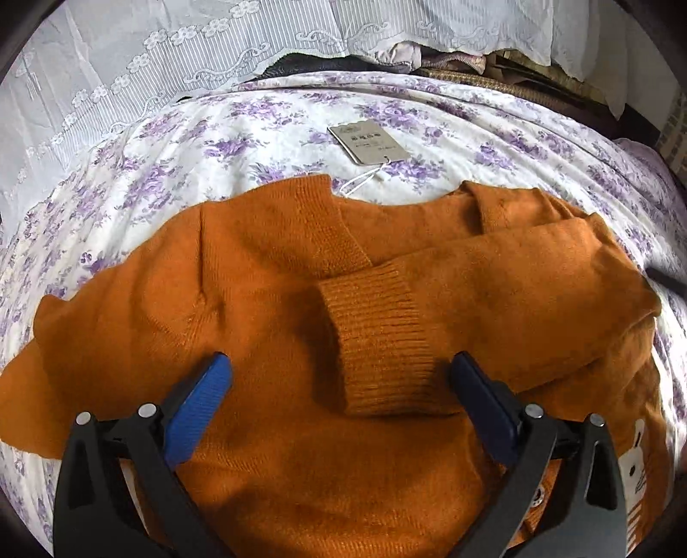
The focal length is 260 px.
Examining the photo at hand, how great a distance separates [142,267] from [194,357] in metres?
0.07

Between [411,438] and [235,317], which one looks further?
[235,317]

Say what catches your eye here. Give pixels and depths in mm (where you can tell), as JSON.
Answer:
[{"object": "ribbed cuff", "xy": [378, 344], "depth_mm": 106}, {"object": "orange knit cardigan", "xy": [266, 301], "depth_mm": 119}, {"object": "white lace cover", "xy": [172, 52]}, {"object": "floral bedsheet", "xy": [258, 125], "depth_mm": 236}]

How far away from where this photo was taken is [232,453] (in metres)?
0.08

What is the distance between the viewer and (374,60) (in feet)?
1.22

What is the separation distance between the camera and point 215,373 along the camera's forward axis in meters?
0.09

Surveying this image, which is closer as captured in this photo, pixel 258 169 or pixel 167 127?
pixel 258 169

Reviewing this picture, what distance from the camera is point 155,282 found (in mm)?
113

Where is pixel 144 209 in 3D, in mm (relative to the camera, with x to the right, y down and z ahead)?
(-159, -59, 166)

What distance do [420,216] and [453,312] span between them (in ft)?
0.24

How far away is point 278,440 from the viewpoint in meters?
0.09

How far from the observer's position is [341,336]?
108 mm

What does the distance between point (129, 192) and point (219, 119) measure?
133 mm

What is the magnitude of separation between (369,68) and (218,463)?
589 millimetres

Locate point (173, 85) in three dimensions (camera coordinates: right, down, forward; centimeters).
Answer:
(-33.4, -39.2, 33.4)

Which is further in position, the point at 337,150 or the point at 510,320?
the point at 337,150

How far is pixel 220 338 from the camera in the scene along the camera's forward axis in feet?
0.34

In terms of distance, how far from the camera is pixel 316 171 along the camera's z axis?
0.667 feet
